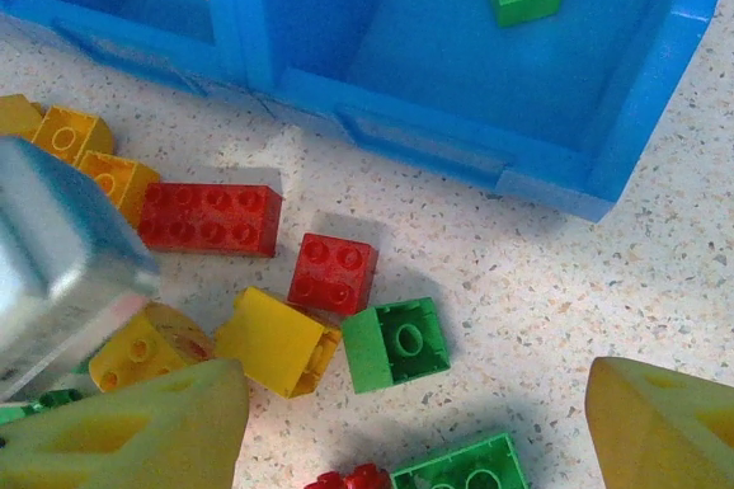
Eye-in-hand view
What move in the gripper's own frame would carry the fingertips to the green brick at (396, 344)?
Left: 0.6 centimetres, down: 6.9 centimetres, forward: 8.6 centimetres.
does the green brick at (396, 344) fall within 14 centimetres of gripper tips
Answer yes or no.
Yes.
